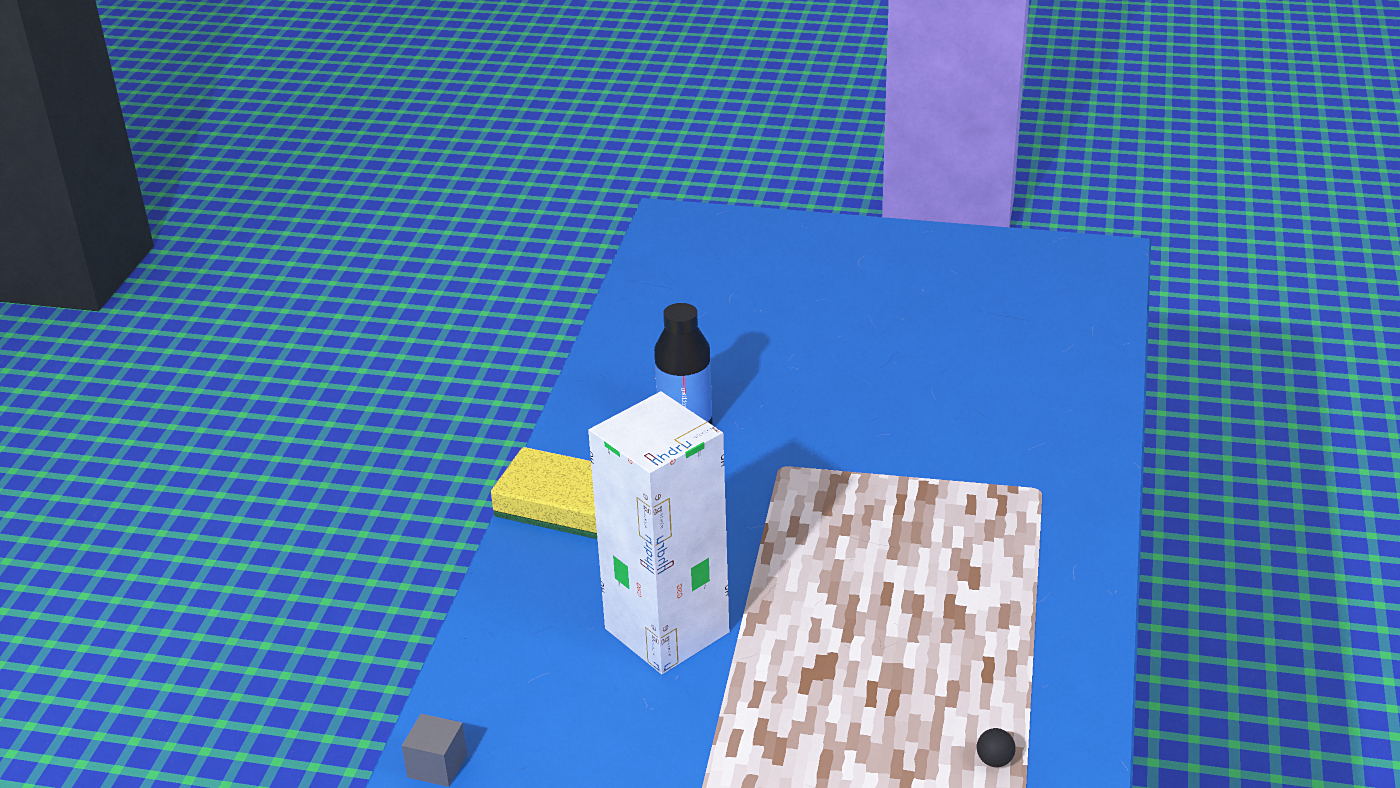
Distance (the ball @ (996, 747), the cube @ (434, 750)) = 41 cm
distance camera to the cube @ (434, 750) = 135 cm
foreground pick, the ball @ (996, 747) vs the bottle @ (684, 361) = the ball
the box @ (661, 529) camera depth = 137 cm
